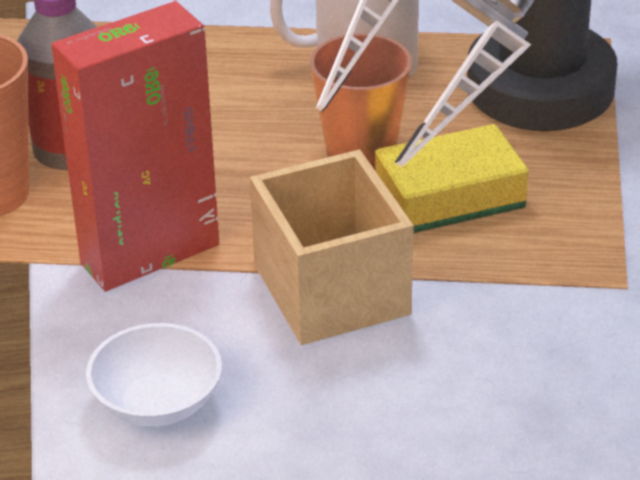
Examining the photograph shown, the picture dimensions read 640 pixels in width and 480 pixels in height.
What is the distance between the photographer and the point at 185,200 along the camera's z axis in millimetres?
1237

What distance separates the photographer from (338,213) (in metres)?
1.254

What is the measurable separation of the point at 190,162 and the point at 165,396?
16.6 cm

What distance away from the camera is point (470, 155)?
1.298 meters

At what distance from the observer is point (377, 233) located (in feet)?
3.818

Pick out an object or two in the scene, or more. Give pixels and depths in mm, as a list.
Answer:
- sponge [456,178]: 1277 mm
- bin [337,268]: 1167 mm

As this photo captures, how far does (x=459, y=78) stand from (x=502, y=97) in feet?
1.369

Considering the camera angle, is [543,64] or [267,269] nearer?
[267,269]

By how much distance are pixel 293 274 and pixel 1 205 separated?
0.844 feet

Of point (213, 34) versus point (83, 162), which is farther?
point (213, 34)

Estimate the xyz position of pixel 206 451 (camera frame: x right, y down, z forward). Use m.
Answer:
(-0.071, 0.132, 1.124)

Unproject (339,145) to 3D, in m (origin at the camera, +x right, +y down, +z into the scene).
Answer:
(0.014, -0.070, 1.330)

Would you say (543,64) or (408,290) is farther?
(543,64)

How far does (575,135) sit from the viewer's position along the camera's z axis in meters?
1.376

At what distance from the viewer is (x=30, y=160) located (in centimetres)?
136.3

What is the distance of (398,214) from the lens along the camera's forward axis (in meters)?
1.179

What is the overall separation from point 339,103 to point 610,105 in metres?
0.239

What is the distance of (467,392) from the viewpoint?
3.809 feet
